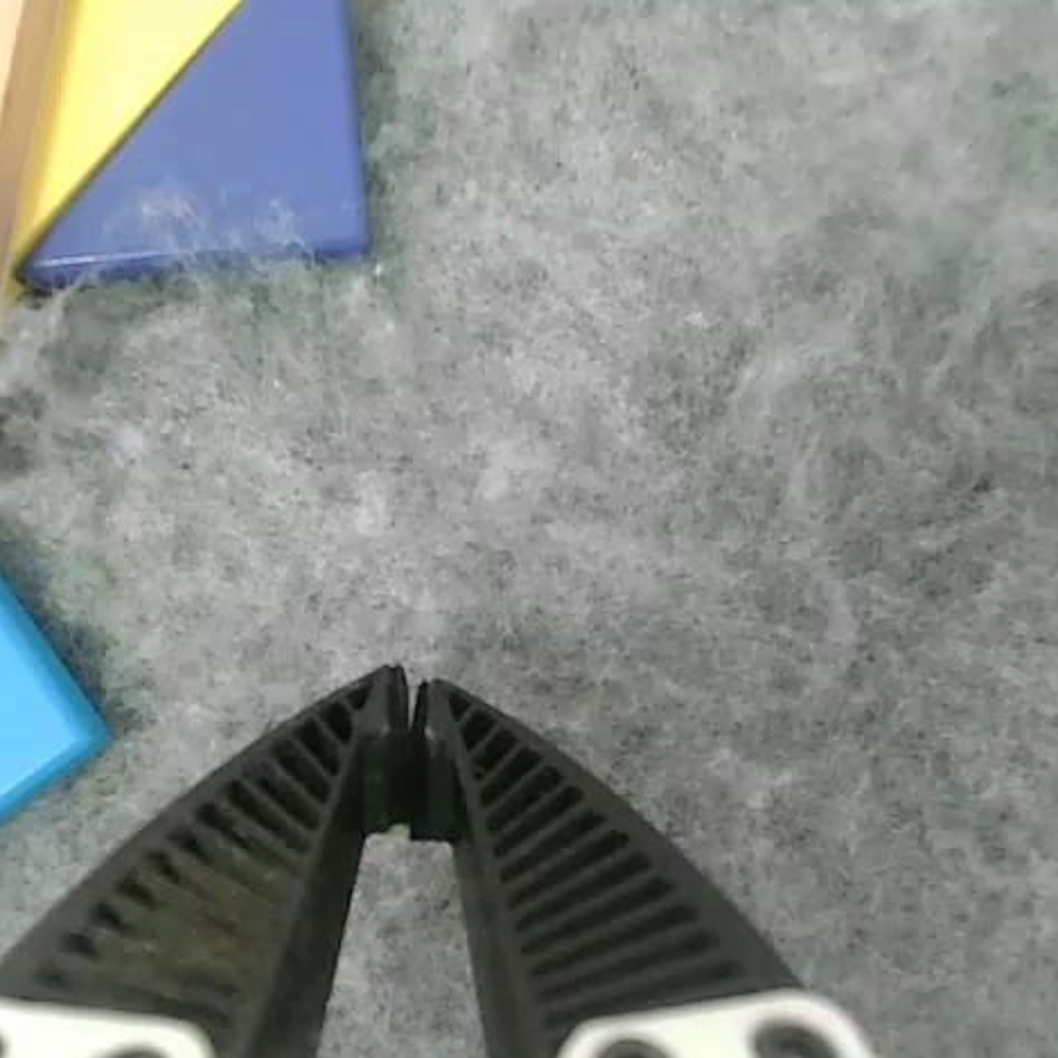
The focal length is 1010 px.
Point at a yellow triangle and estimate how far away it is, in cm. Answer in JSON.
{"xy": [109, 77], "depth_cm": 14.0}
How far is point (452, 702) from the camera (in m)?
0.123
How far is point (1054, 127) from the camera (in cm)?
15.2
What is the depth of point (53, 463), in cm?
14.0
